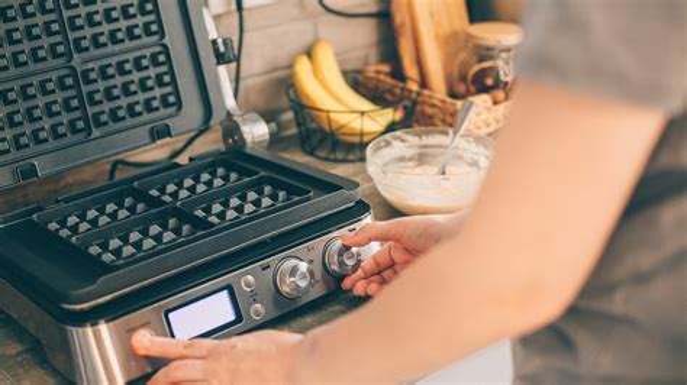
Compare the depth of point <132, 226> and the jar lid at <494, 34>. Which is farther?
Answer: The jar lid at <494, 34>.
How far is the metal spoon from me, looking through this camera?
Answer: Approx. 219 centimeters.
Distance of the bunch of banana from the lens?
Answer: Approx. 242 centimeters.
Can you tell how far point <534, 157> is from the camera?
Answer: Approx. 142 centimeters.
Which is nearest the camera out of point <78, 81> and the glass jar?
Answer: Point <78, 81>.
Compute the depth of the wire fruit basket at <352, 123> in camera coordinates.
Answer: Approx. 235 centimeters.
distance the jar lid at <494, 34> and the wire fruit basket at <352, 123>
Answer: Approx. 32 centimeters.
